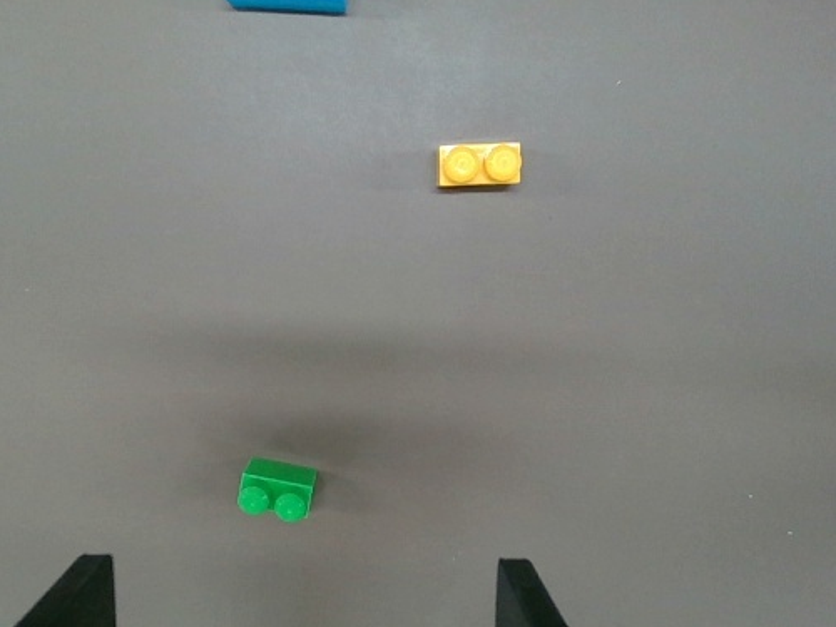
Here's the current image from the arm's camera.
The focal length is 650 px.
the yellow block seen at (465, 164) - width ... 3.2 cm
